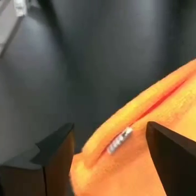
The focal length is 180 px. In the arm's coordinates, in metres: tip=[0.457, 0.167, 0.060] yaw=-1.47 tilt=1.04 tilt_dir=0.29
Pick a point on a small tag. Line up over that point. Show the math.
Small tag: pixel (119, 142)
Going straight down, the gripper lands at: (113, 135)
Gap right in the picture ≈ 0.003 m
Gap up in the picture ≈ -0.003 m
Picture right, in the arm's axes = (cos(yaw), sin(yaw)) = (cos(-1.47), sin(-1.47)) = (0.101, -0.995)
Picture up, in the arm's axes = (-sin(yaw), cos(yaw)) = (0.995, 0.101)
Move = gap right × picture right + gap up × picture up = 0.003 × (0.101, -0.995) + (-0.003) × (0.995, 0.101) = (-0.003, -0.003) m
New position = tip + move = (0.457, 0.167) + (-0.003, -0.003) = (0.454, 0.164) m
Length of the move = √((-0.003)² + (-0.003)²) = 0.004 m
Lined up to begin with (within 0.02 m)? 0.004 < 0.02, so yes
